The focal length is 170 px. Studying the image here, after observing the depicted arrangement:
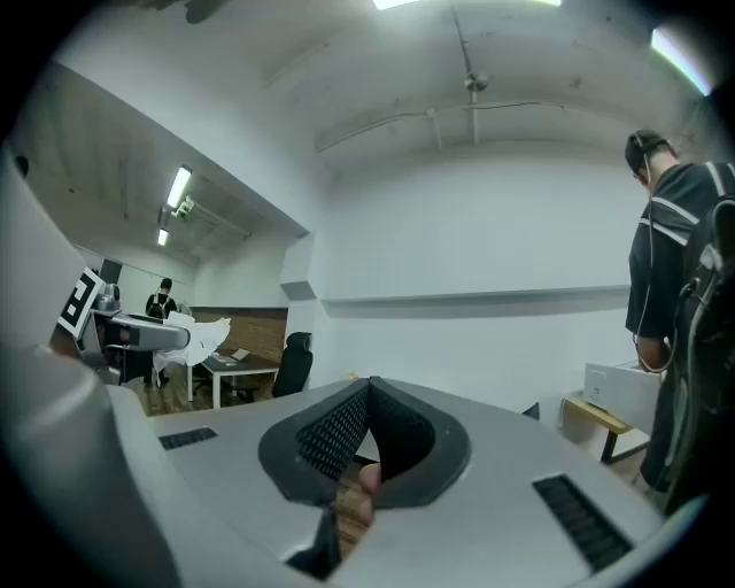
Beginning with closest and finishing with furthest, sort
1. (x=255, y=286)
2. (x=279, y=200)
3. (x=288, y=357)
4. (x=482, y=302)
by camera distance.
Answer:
(x=482, y=302) < (x=279, y=200) < (x=288, y=357) < (x=255, y=286)

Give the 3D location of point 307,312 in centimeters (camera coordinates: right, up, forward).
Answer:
(-57.5, -18.5, 157.0)

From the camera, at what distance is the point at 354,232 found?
1.599 m

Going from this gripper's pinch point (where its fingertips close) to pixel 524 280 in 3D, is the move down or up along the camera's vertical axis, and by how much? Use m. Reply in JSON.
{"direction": "up", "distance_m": 0.134}

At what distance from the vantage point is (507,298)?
1063mm

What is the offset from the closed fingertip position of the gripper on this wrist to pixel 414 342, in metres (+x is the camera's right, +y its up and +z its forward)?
(0.356, -0.327, 1.173)

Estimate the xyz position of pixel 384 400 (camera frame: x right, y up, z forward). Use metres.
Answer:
(0.009, -0.060, 0.088)

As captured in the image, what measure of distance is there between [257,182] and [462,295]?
68.09 inches

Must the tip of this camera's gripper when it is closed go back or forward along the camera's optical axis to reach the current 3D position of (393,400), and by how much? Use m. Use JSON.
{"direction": "back", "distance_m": 0.025}

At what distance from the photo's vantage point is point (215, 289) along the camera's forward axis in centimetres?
295.2

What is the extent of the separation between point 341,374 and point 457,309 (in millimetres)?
1121

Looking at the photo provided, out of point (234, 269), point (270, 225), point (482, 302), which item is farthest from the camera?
point (234, 269)

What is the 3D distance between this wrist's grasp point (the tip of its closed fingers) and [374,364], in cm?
136.5

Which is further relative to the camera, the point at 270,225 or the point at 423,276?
the point at 270,225

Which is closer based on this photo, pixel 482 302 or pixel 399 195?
pixel 482 302

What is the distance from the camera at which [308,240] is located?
160.5 cm

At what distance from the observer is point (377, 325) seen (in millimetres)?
1443

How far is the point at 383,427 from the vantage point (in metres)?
0.086

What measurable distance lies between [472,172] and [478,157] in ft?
0.769

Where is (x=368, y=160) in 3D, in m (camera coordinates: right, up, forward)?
(-0.005, 1.551, 1.730)

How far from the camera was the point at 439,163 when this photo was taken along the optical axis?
138.9 centimetres

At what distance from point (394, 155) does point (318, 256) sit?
1.426 meters

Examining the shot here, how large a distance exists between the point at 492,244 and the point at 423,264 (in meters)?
0.520

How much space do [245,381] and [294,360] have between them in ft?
4.962

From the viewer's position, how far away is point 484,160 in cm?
119.5

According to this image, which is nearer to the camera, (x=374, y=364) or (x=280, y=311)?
(x=374, y=364)

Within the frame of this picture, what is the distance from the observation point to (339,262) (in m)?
1.585
